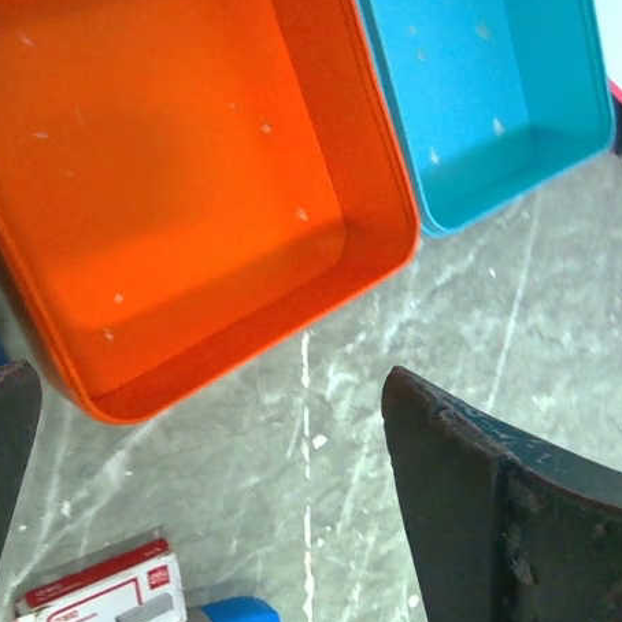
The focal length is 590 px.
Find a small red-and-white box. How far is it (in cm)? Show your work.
Position in the image: (123, 593)
Edge pixels: (47, 582), (181, 582)
Size in the image = 181 − 47 = 134 px
Physical size ≈ 6.2 cm
Distance = focal length × physical size ÷ size in the image = 590 × 6.2 ÷ 134 = 27.3 cm
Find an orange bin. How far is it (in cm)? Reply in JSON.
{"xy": [155, 100], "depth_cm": 28.0}
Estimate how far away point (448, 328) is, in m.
0.389
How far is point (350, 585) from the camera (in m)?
0.358
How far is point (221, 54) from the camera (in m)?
0.296
